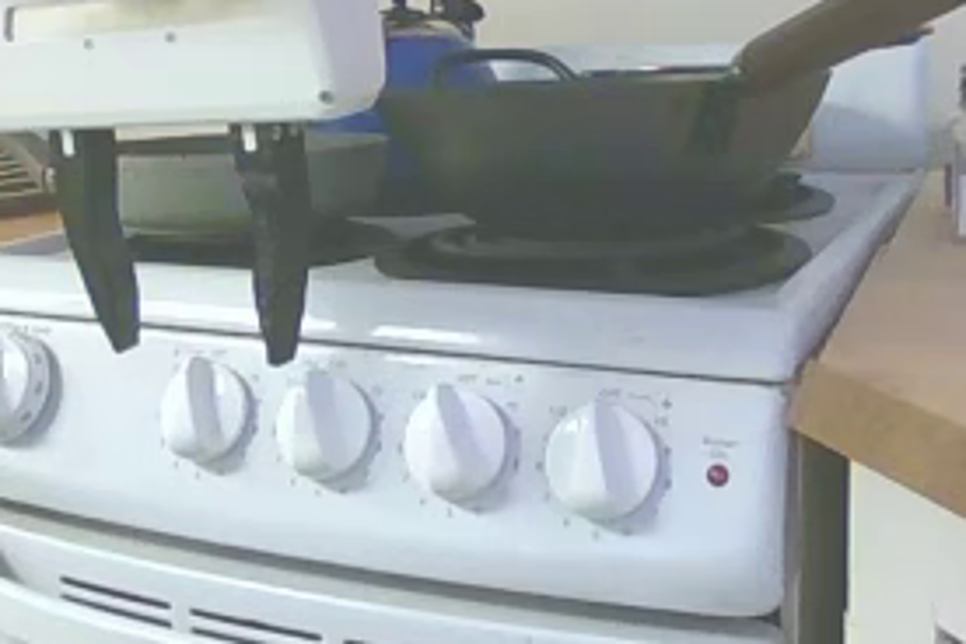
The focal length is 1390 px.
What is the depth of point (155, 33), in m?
0.55
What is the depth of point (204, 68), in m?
0.54
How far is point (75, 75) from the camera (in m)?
0.58
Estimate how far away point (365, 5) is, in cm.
52.8
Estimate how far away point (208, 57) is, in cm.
54.1
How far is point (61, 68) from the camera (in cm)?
58.5
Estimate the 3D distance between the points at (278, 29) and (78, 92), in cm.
10.9
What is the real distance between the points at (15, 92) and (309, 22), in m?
0.16
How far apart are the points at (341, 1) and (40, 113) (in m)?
0.16
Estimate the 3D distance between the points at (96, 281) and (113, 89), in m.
0.09
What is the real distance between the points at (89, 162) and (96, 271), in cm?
4.8
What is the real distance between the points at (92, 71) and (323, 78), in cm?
11.7
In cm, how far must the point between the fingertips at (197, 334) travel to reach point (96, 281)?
5.2
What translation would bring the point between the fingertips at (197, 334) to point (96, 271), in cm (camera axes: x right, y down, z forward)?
-4.5, -2.6, 1.2
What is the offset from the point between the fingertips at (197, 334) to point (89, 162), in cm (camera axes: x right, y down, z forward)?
-4.7, -7.3, 0.5
